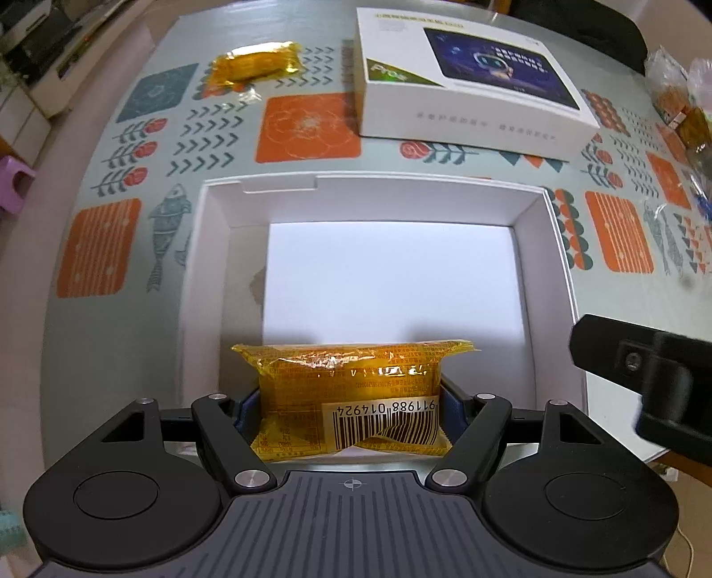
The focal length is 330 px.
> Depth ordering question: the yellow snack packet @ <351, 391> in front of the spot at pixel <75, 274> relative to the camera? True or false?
true
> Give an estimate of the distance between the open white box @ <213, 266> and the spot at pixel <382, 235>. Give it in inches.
5 inches
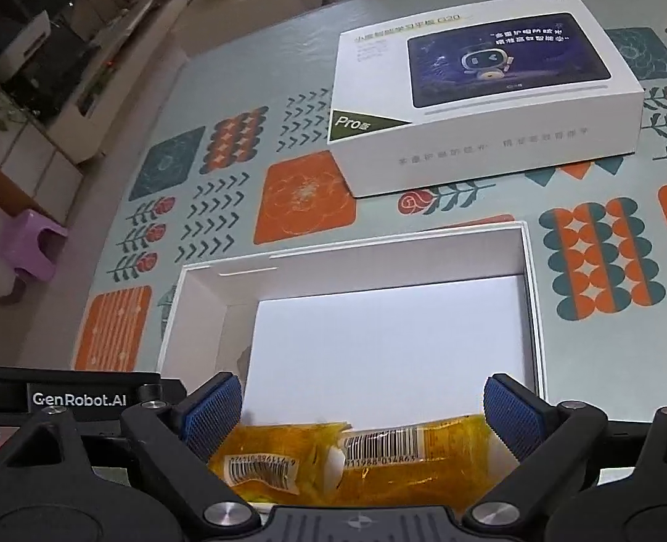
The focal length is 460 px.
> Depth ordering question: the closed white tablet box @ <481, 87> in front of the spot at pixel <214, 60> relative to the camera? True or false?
true
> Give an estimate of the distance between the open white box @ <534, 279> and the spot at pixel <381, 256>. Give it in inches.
4 inches
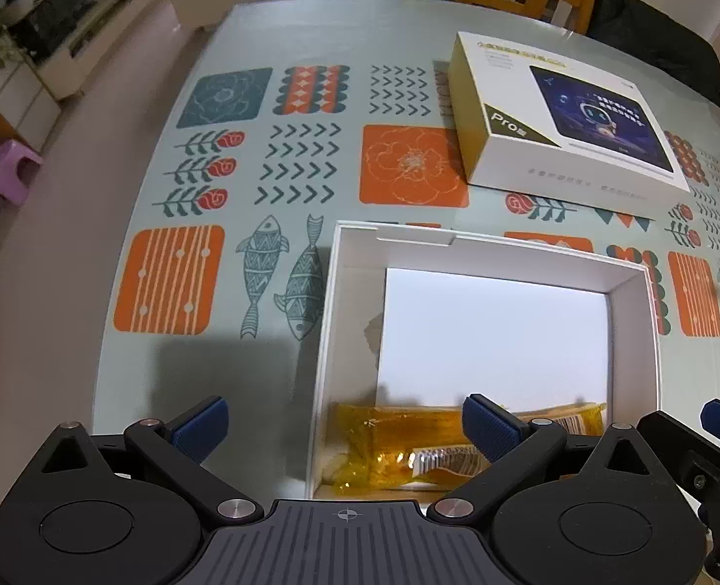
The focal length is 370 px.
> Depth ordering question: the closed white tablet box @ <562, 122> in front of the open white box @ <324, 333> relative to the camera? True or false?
false
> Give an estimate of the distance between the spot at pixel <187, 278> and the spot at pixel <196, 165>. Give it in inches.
5 inches
